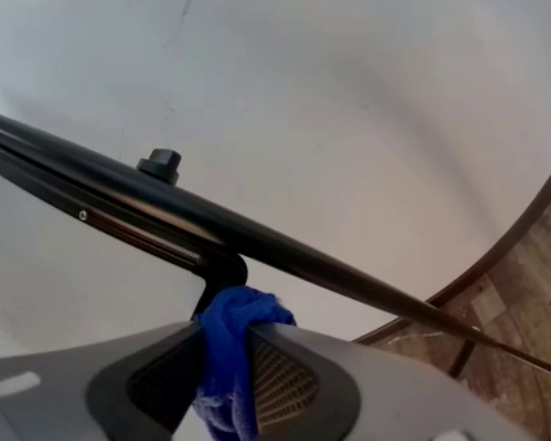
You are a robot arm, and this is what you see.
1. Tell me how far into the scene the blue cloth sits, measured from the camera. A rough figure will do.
It's about 9 cm away.
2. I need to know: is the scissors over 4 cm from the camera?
I can't spot any scissors.
